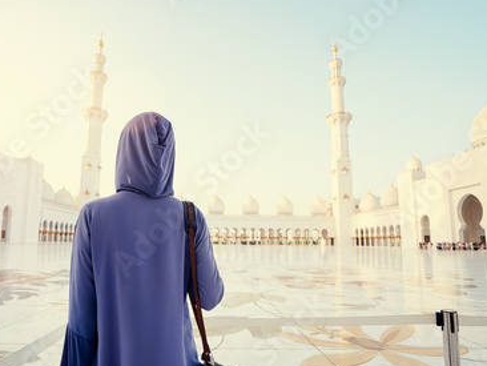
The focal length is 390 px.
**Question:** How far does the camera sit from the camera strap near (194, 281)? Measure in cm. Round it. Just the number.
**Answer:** 134

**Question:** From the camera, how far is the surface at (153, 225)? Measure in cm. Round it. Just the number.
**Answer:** 133

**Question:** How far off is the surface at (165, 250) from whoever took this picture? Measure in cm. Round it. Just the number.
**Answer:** 133

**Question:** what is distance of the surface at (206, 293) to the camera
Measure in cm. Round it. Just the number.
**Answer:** 135

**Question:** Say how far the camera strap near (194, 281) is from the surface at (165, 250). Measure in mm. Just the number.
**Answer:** 147

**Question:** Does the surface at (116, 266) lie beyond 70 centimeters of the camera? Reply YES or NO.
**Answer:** YES

